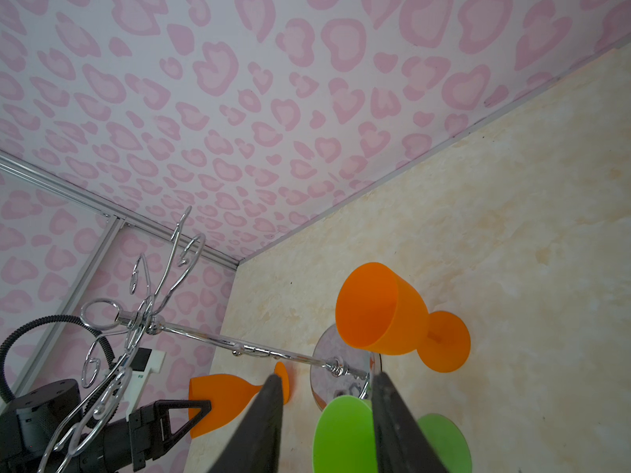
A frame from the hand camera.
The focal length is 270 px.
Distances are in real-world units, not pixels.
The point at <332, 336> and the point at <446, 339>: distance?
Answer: approx. 200 millimetres
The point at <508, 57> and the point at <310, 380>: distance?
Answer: approx. 606 millimetres
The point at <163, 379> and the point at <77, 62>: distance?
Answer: approx. 765 millimetres
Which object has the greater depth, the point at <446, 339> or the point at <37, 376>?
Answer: the point at <37, 376>
